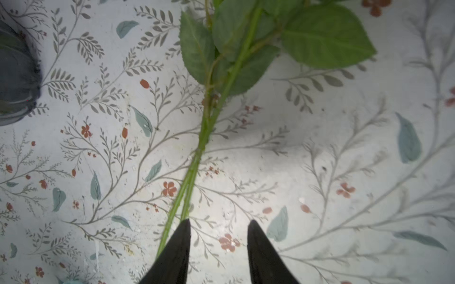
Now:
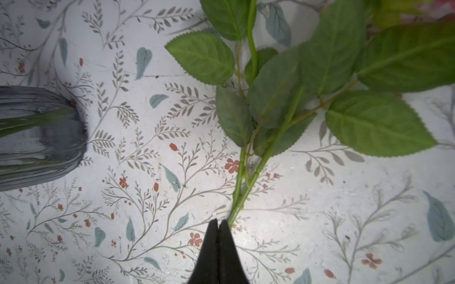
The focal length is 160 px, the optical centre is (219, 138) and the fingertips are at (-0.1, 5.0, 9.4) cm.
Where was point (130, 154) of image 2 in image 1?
[94, 96]
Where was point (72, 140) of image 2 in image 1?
[20, 77]
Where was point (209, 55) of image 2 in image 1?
out of view
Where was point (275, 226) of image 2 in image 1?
[253, 164]
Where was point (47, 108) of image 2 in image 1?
out of view
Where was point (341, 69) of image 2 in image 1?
out of view
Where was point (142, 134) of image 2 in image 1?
[108, 71]
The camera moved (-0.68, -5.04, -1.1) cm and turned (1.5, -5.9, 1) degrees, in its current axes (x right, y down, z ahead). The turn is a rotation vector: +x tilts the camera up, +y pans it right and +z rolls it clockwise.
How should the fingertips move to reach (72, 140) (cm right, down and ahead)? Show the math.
Same point in image 1: (20, 77)
Lens distortion: small
Corrected for the turn = (20, 77) rotated by (-1.5, 5.9, -1) degrees = (58, 91)
Shift in y = 91 − 140 = -49 px
Pixels from centre = 91 − 138 = -47 px
Depth = (focal length × move down − pixels from centre × move ahead) ÷ shift = (160 × (-5.04) − (-47) × (-1.1)) ÷ (-49) = (-806.4 − 51.7) ÷ (-49) = -858.1 ÷ (-49) = 17.5 cm
Right of the camera = (x − centre x) × depth ÷ focal length = (72 − 219) × 17.5 ÷ 160 = -16.1 cm
Down from the camera = (y − centre y) × depth ÷ focal length = (140 − 138) × 17.5 ÷ 160 = 0.2 cm
From the fingertips = (right, down, depth) − fingertips = (-16.1, 0.2, 17.5) − (-0.1, 5.0, 9.4) = (-16.0, -4.8, 8.1) cm
Would the fingertips close on that exact spot? no
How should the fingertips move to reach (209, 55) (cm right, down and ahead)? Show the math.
Same point in image 1: out of view, so can't triangulate
Estimated depth ≈ 11.7 cm
Right of the camera ≈ -0.7 cm
Down from the camera ≈ -5.7 cm
From the fingertips = (right, down, depth) − fingertips = (-0.7, -5.7, 11.7) − (-0.1, 5.0, 9.4) = (-0.6, -10.7, 2.3) cm
Would the fingertips close on that exact spot? no
